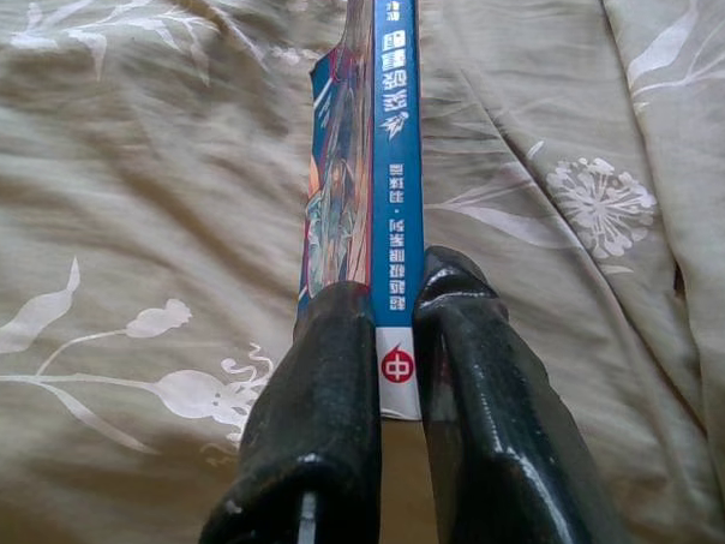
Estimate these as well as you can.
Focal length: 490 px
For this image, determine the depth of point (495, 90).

Roughly 28.7cm from the viewpoint.

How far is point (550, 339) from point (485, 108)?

About 13.7cm, straight-line.

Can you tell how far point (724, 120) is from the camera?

Maybe 22.8cm.

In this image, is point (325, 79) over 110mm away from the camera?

Yes.

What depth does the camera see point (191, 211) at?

The depth is 25.2cm.

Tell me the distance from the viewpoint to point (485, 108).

I'd say 28.1cm.

